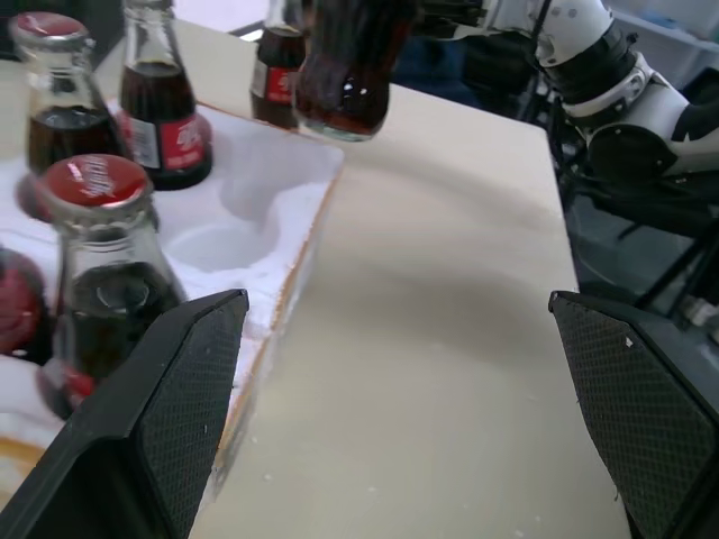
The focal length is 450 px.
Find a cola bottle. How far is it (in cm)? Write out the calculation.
Location: (161, 124)
Edge pixels: (120, 103), (189, 84)
Span in pixels = sqrt((189 - 120)^2 + (103 - 84)^2) = 72 px
Real span: about 4.4 cm
Depth = focal length * real span / span in pixels = 450 * 4.4 / 72 = 27.5 cm
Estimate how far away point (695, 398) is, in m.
0.060
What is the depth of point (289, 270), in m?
0.230
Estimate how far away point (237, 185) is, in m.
0.318
